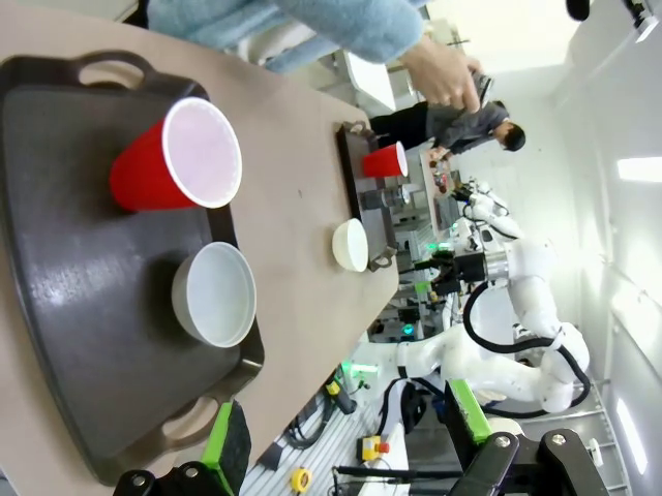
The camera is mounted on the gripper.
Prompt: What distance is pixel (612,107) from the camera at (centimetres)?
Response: 269.9

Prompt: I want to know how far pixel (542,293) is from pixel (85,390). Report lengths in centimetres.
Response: 80.6

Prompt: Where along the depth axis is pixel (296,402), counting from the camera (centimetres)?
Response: 58.4

